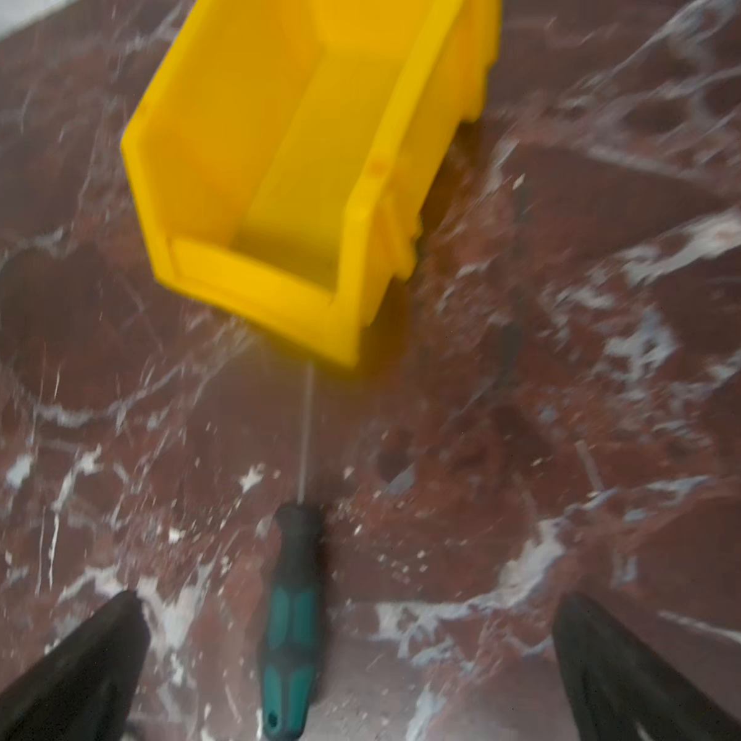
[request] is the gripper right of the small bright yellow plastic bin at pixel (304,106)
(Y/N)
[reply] Y
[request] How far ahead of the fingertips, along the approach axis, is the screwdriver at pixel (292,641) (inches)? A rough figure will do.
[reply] It's 2 in.
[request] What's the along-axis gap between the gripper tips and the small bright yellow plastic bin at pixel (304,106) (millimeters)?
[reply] About 234 mm.
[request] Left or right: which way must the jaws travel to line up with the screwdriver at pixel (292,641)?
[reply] I'm going with left.
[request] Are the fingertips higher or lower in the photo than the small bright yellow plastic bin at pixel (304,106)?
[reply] The fingertips are lower in the photo.
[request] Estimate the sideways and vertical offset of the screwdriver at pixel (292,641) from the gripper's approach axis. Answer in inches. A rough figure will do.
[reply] It's 1 in left and 3 in down.
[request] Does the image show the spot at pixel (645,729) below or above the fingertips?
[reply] In the image, the spot at pixel (645,729) is below the fingertips.
